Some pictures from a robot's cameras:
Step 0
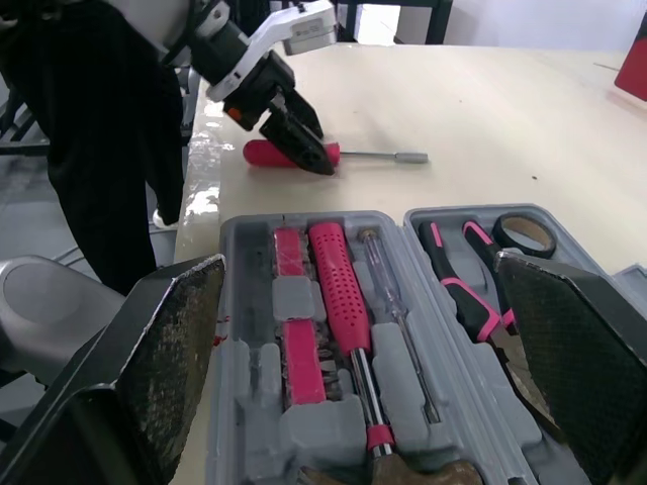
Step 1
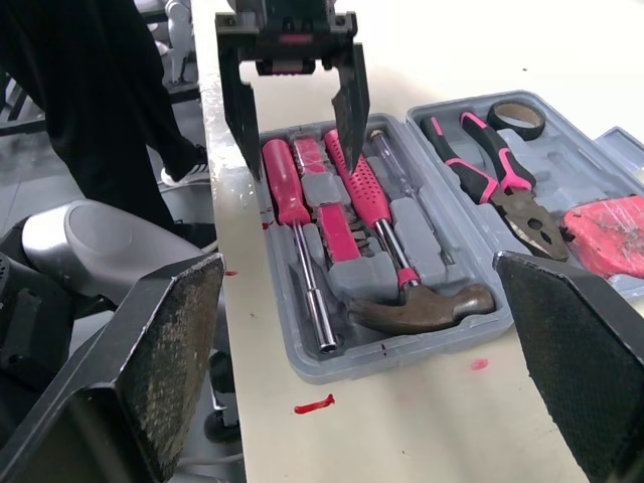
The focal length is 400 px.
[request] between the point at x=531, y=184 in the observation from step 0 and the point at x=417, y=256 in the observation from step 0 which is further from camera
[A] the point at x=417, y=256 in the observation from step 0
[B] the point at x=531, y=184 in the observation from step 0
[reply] B
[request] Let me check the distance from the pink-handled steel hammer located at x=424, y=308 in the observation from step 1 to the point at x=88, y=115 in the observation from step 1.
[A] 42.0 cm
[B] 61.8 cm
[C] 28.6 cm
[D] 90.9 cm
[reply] D
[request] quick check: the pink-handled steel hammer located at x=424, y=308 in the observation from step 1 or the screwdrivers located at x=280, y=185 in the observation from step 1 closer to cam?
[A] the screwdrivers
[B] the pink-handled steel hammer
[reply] B
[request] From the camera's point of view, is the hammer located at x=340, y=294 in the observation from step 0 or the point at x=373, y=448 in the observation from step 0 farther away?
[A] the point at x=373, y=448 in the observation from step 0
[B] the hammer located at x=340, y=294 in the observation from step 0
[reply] B
